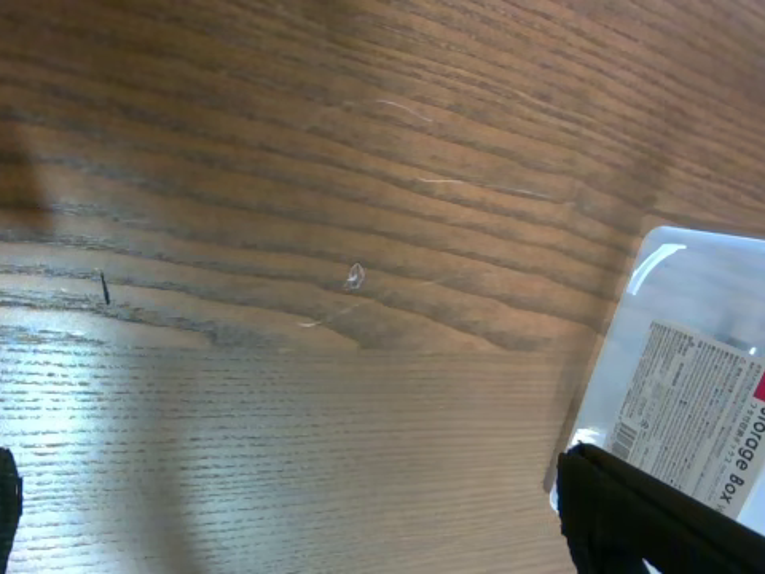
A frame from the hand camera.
how far do the fingers have to go forward to get to the printed label at (710,404)
3.8 in

do i go right to grab the printed label at (710,404)? Answer yes or no.
yes

